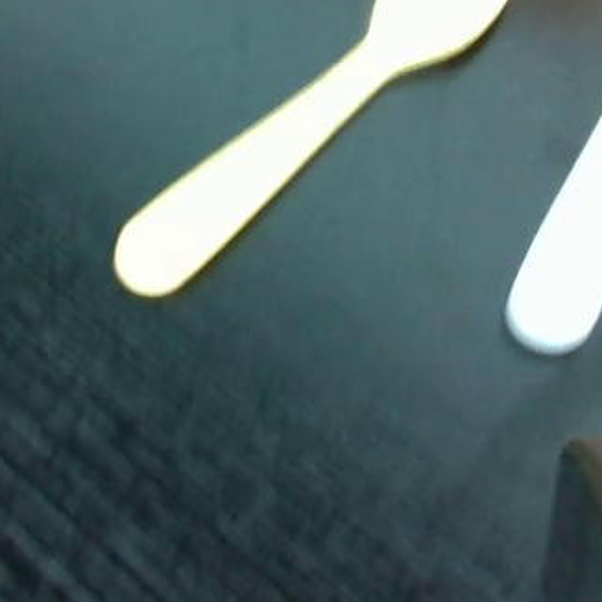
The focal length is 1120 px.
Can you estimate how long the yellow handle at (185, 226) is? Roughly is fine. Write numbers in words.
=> Four inches
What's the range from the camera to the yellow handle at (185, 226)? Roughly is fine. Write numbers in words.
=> Thirteen inches
